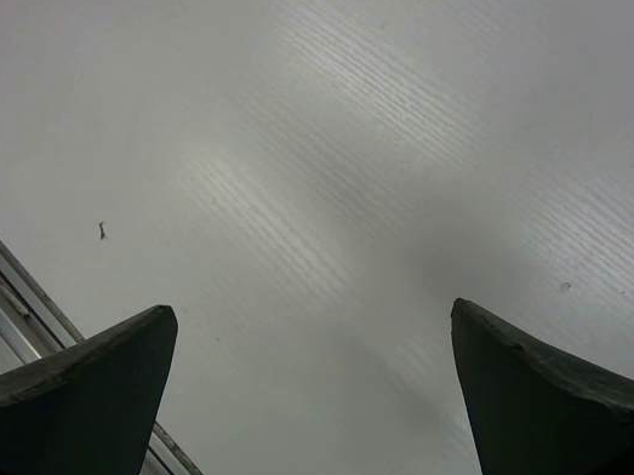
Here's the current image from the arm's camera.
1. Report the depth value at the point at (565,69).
It's 22.9 cm away.
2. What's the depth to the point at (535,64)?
23.4 cm.
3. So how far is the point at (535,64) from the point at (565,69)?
1.4 cm
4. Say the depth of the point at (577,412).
Looks like 7.2 cm.
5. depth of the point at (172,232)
Estimated at 31.1 cm.
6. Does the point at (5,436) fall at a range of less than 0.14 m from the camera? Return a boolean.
True
